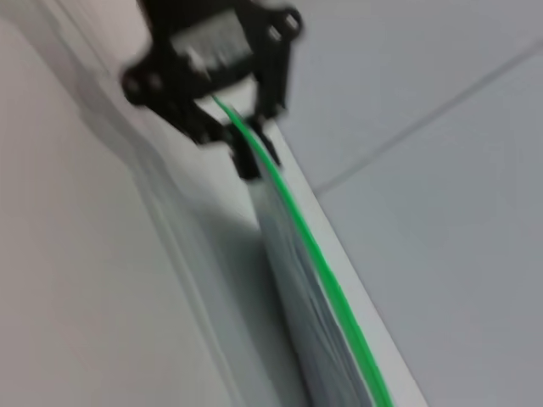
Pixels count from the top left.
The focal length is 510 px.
The distance between the camera and point <321, 203> comes out to 63.8 cm.
The distance between the camera and point <450, 15> comes out to 63.9 cm.
Point <374, 197> is at a depth of 60.0 cm.
